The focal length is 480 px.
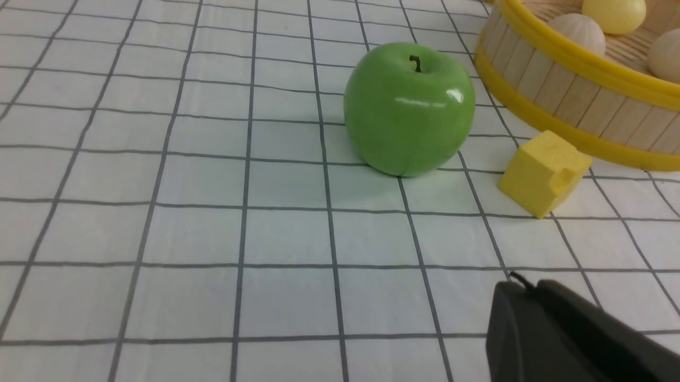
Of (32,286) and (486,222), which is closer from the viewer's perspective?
(32,286)

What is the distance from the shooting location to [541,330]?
0.307 feet

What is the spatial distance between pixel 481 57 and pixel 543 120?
84 millimetres

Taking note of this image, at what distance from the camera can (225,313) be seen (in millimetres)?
220

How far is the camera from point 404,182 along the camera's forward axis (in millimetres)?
302

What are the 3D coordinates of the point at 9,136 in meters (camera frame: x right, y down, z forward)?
(-0.190, -0.035, 0.274)

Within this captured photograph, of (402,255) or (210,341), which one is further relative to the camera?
(402,255)

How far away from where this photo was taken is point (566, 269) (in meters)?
0.274

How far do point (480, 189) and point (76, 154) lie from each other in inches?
9.57

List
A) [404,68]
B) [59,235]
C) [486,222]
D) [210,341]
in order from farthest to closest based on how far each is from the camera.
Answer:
[486,222] > [404,68] > [59,235] > [210,341]

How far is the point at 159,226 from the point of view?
24.8 centimetres

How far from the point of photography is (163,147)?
0.287 metres

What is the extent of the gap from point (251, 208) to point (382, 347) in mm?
104

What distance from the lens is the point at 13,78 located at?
30.8 centimetres

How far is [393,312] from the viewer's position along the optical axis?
9.28 inches

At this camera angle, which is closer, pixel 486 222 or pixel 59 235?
pixel 59 235

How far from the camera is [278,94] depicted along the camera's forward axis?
1.129ft

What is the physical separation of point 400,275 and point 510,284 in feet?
0.465

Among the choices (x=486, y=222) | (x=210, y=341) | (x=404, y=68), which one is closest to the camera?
(x=210, y=341)

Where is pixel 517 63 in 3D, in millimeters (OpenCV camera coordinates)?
(132, -101, 365)

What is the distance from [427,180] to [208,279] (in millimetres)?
150

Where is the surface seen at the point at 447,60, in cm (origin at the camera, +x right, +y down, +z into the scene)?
(6.1, -7.9, 28.0)

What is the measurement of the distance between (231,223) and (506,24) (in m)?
0.263
